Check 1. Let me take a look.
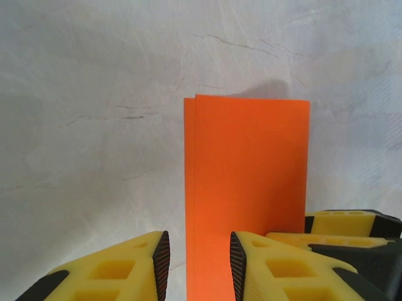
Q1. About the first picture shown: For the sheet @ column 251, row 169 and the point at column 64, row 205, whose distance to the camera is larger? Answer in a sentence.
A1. As for the sheet @ column 251, row 169 and the point at column 64, row 205, the farther away is the sheet @ column 251, row 169.

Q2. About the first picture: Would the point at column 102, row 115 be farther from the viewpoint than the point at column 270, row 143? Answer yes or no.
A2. No.

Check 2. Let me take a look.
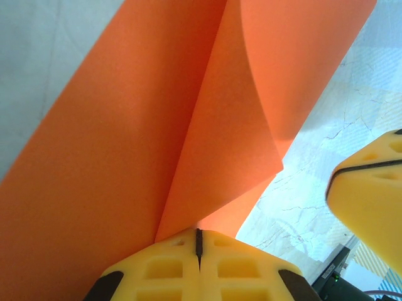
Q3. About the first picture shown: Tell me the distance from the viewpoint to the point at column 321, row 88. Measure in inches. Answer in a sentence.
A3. Along the camera's viewing axis, the point at column 321, row 88 is 8.4in out.

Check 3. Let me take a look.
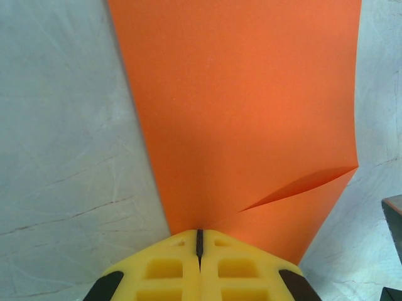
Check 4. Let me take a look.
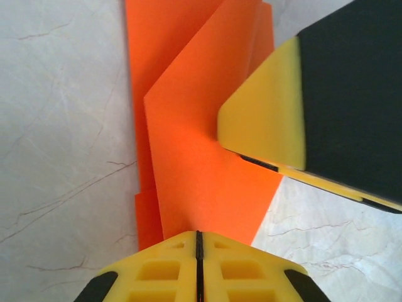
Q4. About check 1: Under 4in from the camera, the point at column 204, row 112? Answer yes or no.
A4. No.

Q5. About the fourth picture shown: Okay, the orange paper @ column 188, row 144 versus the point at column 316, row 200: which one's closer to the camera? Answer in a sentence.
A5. Of the two, the orange paper @ column 188, row 144 and the point at column 316, row 200, the one nearest the camera is the orange paper @ column 188, row 144.

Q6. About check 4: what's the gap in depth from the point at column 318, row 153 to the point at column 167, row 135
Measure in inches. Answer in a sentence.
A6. The offset in depth of the point at column 167, row 135 relative to the point at column 318, row 153 is 1.5in.

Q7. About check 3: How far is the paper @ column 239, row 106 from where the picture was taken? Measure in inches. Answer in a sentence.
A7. The camera's distance to the paper @ column 239, row 106 comes out to 3.3in.

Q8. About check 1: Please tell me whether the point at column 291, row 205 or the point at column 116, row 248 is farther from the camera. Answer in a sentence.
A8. Comparing the point at column 291, row 205 with the point at column 116, row 248, the object at greater depth is the point at column 291, row 205.

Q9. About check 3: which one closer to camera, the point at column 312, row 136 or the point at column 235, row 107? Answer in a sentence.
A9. Between the point at column 312, row 136 and the point at column 235, row 107, the lens is nearest to the point at column 235, row 107.

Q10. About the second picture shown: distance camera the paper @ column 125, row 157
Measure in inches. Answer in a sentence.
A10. The estimated depth of the paper @ column 125, row 157 from the camera is 2.3in.

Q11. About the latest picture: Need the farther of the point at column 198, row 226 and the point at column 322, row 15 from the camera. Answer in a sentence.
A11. Of the point at column 198, row 226 and the point at column 322, row 15, the one with the larger depth is the point at column 322, row 15.

